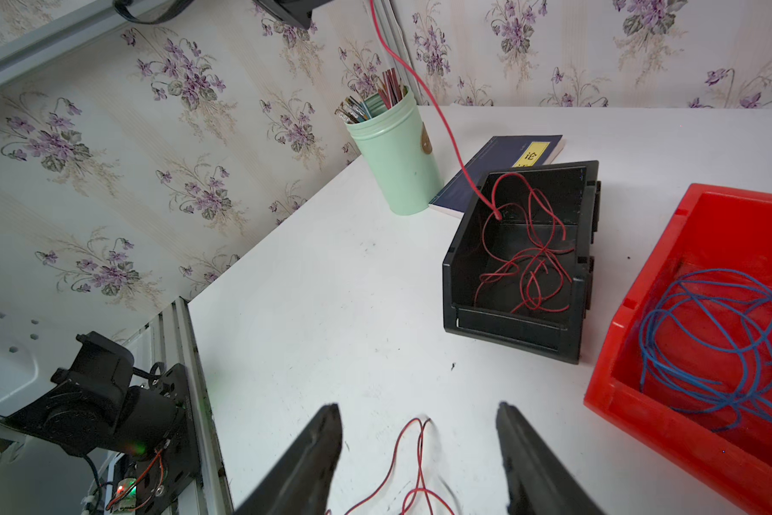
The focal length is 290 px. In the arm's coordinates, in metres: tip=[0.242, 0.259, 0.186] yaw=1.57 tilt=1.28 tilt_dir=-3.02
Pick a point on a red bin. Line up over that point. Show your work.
Red bin: pixel (665, 428)
Going straight down, the gripper lands at: (504, 504)
Gap right in the picture ~ 0.110 m
Gap up in the picture ~ 0.026 m
Picture right, in the arm's axes = (cos(yaw), sin(yaw)) = (cos(1.57), sin(1.57)) = (0.001, 1.000)
Picture up, in the arm's axes = (-sin(yaw), cos(yaw)) = (-1.000, 0.001)
Move = gap right * picture right + gap up * picture up = 0.110 * (0.001, 1.000) + 0.026 * (-1.000, 0.001) = (-0.026, 0.110) m
Goal = tip + move = (0.242, 0.259) + (-0.026, 0.110) = (0.216, 0.369) m
Distance to move = sqrt((-0.026)**2 + 0.110**2) = 0.113 m
Lined up already (within 0.02 m)? 0.113 >= 0.02, so no
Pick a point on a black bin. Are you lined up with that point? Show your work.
Black bin: pixel (511, 327)
Going straight down, the gripper lands at: (504, 504)
Gap right in the picture ~ 0.036 m
Gap up in the picture ~ 0.110 m
Picture right, in the arm's axes = (cos(yaw), sin(yaw)) = (cos(1.57), sin(1.57)) = (0.001, 1.000)
Picture up, in the arm's axes = (-sin(yaw), cos(yaw)) = (-1.000, 0.001)
Move = gap right * picture right + gap up * picture up = 0.036 * (0.001, 1.000) + 0.110 * (-1.000, 0.001) = (-0.110, 0.036) m
Goal = tip + move = (0.242, 0.259) + (-0.110, 0.036) = (0.132, 0.295) m
Distance to move = sqrt((-0.110)**2 + 0.036**2) = 0.116 m
Lined up (within 0.02 m)? 0.116 >= 0.02, so no
